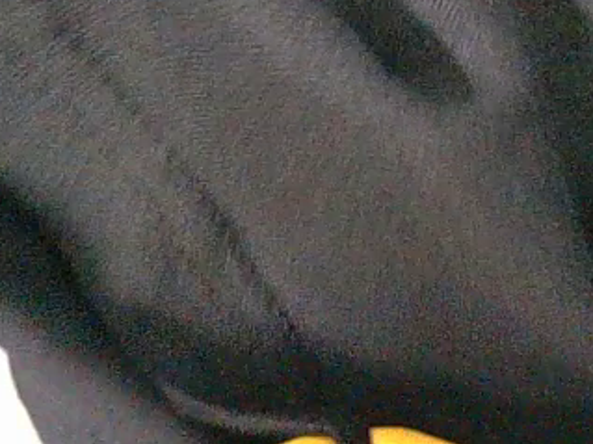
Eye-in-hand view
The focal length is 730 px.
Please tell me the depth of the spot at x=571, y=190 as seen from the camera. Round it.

9 cm

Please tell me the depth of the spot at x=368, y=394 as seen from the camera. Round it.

10 cm

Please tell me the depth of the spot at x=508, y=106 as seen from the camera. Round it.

8 cm

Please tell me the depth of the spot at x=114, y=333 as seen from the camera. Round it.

11 cm

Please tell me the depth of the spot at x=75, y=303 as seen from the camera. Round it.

11 cm

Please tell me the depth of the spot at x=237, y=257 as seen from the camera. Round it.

10 cm

